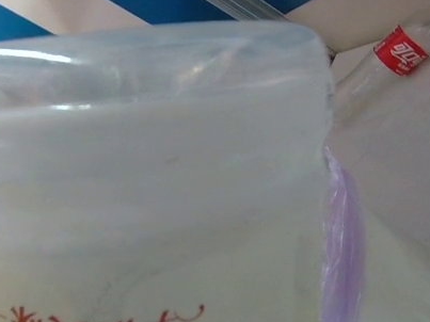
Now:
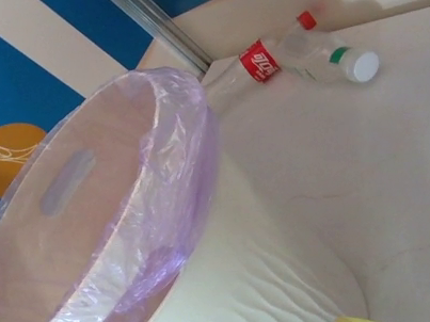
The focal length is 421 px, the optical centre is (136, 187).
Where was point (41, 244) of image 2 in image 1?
hidden
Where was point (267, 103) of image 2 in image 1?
[415, 101]
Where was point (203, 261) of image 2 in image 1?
out of view
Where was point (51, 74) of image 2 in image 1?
hidden
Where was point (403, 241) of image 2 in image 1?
out of view
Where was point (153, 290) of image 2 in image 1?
out of view
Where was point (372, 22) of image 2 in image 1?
out of view
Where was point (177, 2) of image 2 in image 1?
out of view
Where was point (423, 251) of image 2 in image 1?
out of view
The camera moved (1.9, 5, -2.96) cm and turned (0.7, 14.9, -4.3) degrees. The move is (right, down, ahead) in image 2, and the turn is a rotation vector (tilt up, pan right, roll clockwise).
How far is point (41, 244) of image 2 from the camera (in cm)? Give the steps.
In image 1: hidden, so can't triangulate
Depth ≈ 41.6 cm
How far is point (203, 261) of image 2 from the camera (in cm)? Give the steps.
In image 1: out of view, so can't triangulate
Depth ≈ 26.1 cm
